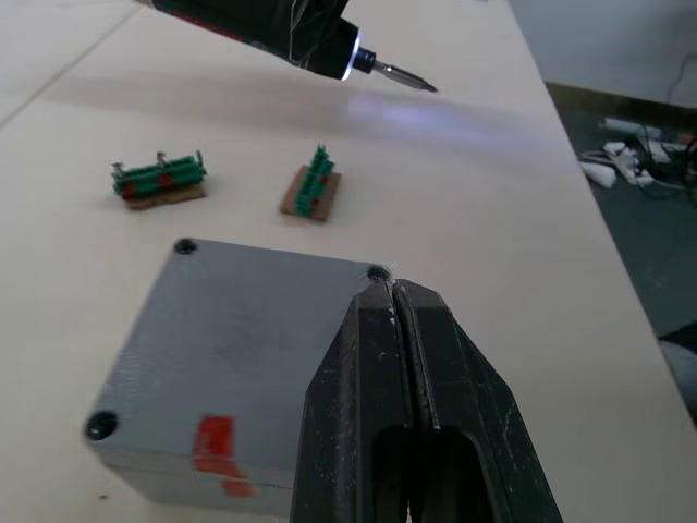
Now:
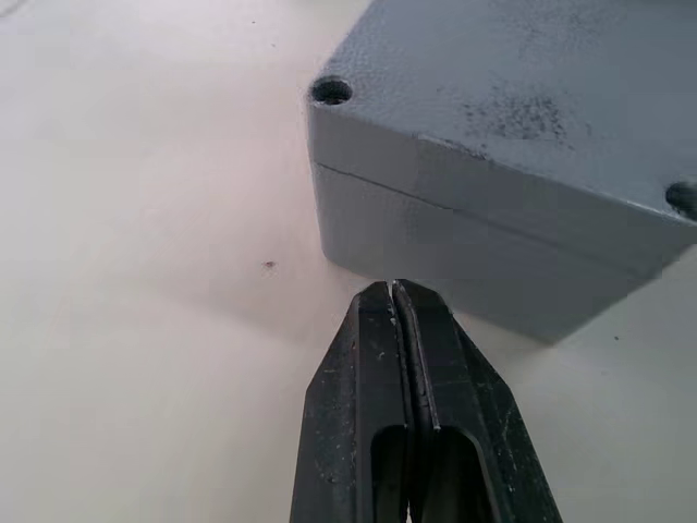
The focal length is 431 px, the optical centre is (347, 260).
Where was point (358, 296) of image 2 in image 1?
on the gripper
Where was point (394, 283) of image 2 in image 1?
on the gripper
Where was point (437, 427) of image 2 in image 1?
on the gripper
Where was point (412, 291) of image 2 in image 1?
on the gripper
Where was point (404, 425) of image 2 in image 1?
on the gripper
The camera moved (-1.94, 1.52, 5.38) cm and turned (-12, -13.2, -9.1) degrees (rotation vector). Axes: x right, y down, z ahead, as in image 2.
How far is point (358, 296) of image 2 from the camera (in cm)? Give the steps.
Same point in image 1: it moves with the camera, so can't triangulate
Depth ≈ 7.8 cm
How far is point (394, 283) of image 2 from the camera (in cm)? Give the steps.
Same point in image 1: it moves with the camera, so can't triangulate
Depth ≈ 8.0 cm
